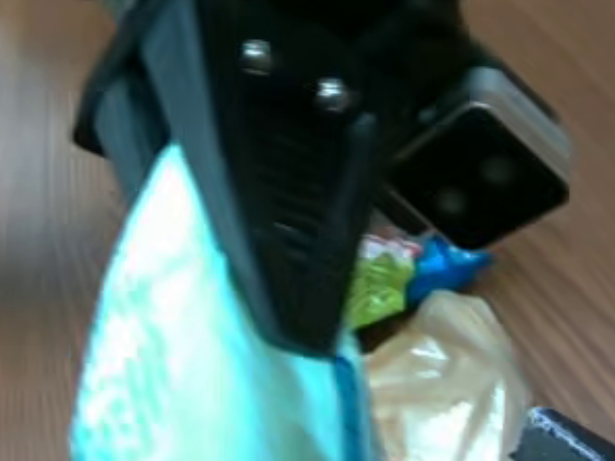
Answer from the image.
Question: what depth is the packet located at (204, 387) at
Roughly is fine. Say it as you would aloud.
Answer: one hundred ten millimetres

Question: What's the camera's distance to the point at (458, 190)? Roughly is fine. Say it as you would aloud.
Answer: two hundred eight millimetres

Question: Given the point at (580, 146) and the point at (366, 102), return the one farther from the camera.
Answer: the point at (580, 146)

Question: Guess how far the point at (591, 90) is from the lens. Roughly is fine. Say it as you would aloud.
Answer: five hundred forty-two millimetres

